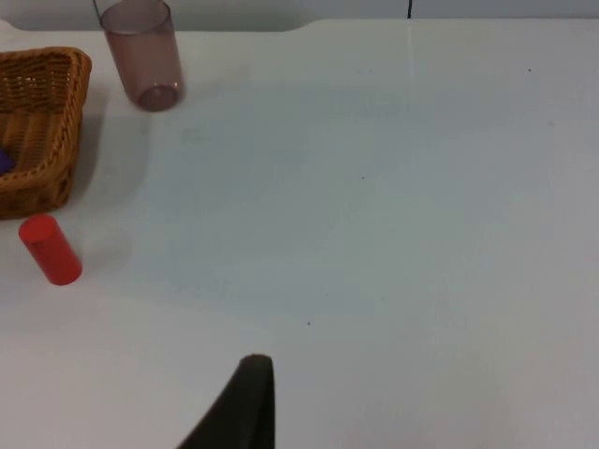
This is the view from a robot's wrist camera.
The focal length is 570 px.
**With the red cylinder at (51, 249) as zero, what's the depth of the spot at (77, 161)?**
The range offset of the spot at (77, 161) beyond the red cylinder at (51, 249) is 13.1 centimetres.

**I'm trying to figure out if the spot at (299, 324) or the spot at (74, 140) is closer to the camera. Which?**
Between the spot at (299, 324) and the spot at (74, 140), the one more in the foreground is the spot at (299, 324).

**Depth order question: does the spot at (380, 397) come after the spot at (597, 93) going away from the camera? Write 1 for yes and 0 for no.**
0

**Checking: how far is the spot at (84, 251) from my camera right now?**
The photo places the spot at (84, 251) at a depth of 48.3 centimetres.

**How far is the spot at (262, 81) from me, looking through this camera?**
From the look of it, the spot at (262, 81) is 64.8 centimetres from the camera.

